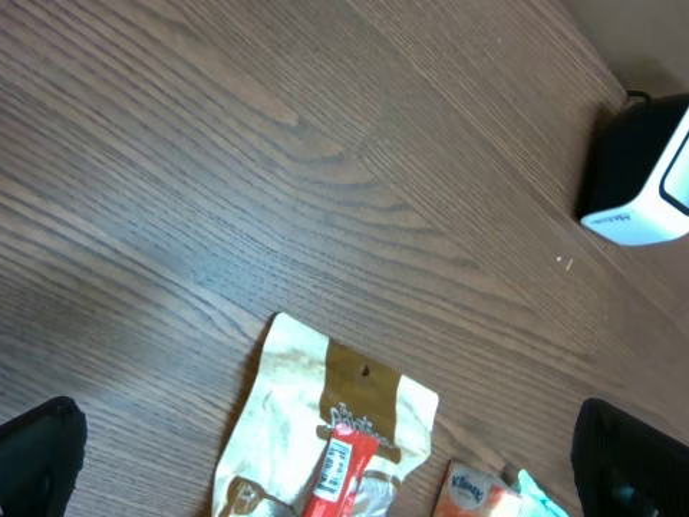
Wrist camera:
The spot at pixel 43,76 and the spot at pixel 296,412: how much farther off is the second one?
Answer:
47 millimetres
in the picture how much farther away the spot at pixel 445,250 is than the spot at pixel 264,155
Answer:
77 millimetres
Quick one: the spot at pixel 303,219 or the spot at pixel 673,382, which is farther out from the camera?
Answer:
The spot at pixel 673,382
what is distance of the spot at pixel 312,387 to the camera
Answer:
279 millimetres
